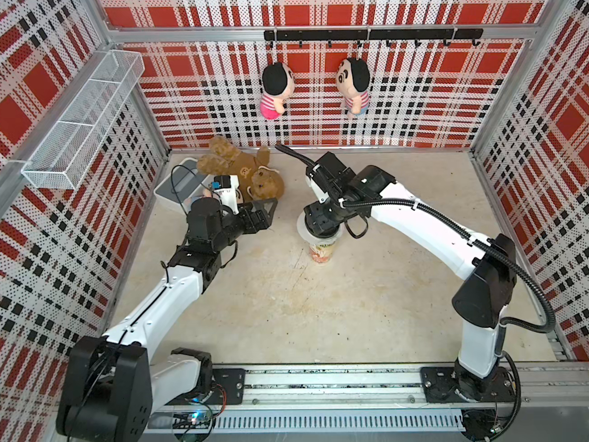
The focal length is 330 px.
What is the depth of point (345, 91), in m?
0.95
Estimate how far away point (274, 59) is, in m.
1.00
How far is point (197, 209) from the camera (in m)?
0.64
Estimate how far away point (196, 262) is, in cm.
61.2
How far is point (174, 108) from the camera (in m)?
1.14
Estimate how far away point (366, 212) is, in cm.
57.7
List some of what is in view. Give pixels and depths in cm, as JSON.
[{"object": "pink hanging plush doll", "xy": [279, 82], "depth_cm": 93.9}, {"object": "blue hanging plush doll", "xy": [352, 74], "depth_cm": 93.3}, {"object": "white wire mesh shelf", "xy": [114, 75], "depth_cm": 90.0}]
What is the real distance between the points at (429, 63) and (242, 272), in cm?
84.4
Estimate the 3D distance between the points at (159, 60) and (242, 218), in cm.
59.9
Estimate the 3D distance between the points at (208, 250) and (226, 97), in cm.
63.2
